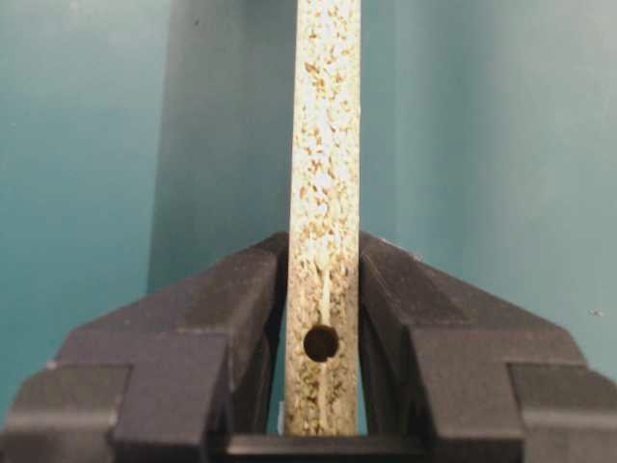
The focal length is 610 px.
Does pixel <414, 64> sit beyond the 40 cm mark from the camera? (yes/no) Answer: no
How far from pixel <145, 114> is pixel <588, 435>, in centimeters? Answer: 15.9 cm
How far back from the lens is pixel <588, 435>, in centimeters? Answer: 7.1 cm
